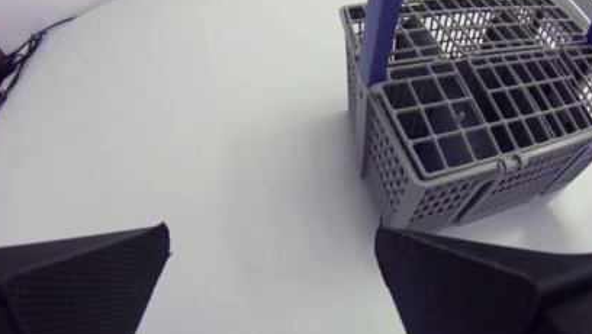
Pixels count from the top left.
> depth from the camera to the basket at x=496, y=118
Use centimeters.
16.5 cm.
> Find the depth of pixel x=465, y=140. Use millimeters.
158 mm.
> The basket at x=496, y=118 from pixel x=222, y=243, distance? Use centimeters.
22.8 cm.
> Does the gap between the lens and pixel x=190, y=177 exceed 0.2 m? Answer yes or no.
Yes.
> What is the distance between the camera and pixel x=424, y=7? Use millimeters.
210 mm.
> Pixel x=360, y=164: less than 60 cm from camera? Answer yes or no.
Yes.
